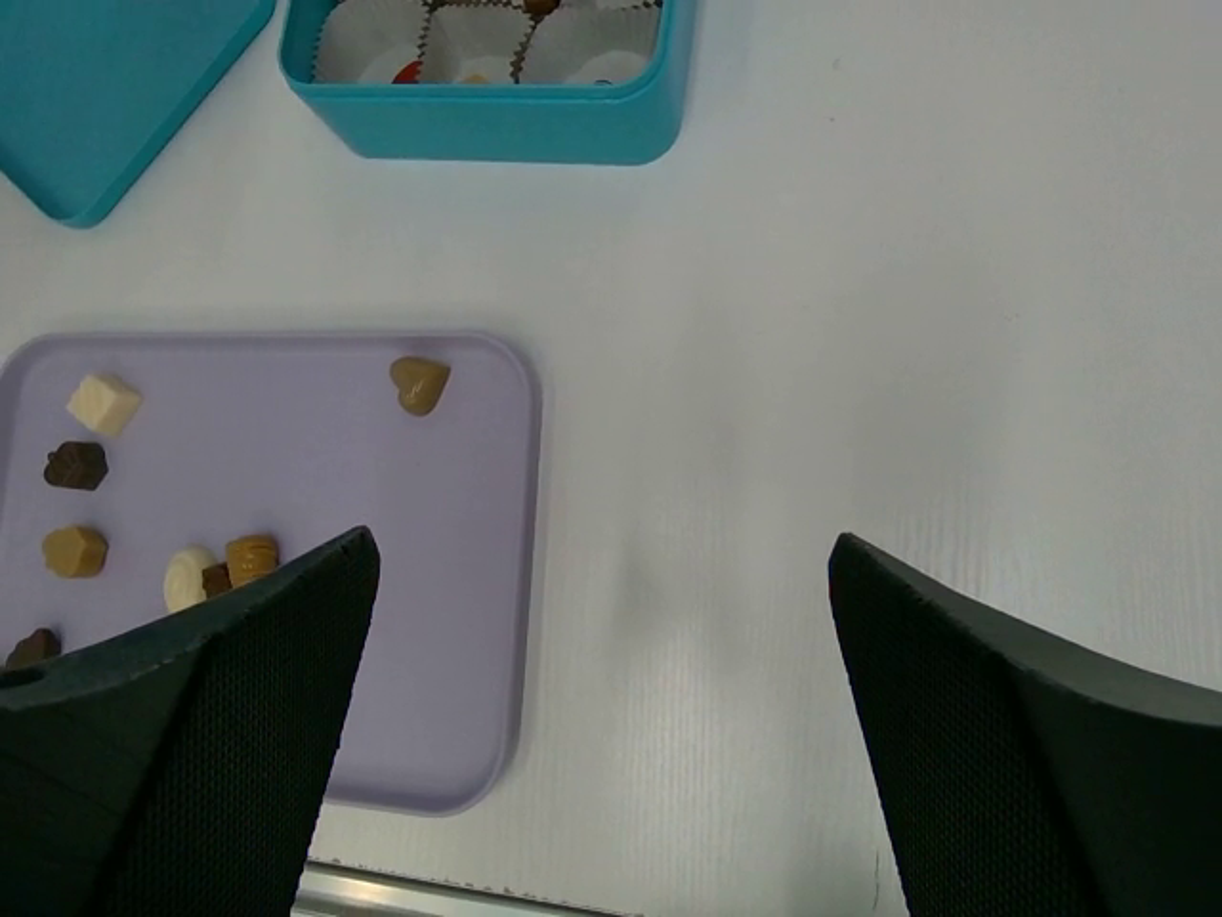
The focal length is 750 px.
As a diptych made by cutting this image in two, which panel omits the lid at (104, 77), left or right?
Right.

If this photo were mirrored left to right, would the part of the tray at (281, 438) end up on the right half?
Yes.

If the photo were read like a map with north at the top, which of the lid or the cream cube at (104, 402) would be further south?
The cream cube.

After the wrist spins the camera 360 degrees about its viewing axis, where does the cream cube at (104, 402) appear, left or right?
Left.

